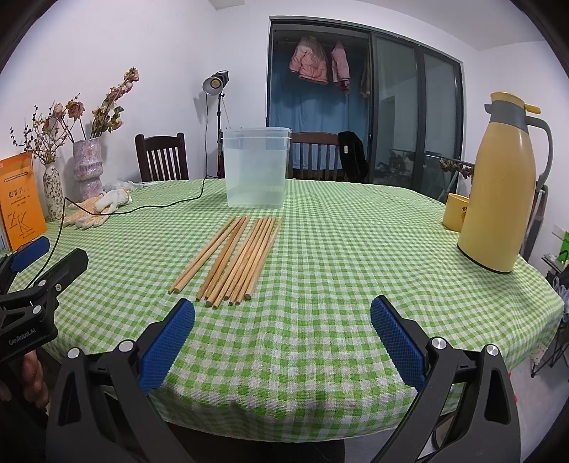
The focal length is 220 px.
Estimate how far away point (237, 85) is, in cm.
168.6
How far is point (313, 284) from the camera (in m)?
0.238
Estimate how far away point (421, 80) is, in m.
1.614
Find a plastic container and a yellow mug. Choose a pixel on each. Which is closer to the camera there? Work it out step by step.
Plastic container: pixel (255, 155), depth ≈ 43.4 cm
Yellow mug: pixel (457, 204), depth ≈ 37.8 cm
Comparison: 37.8 < 43.4
Answer: yellow mug
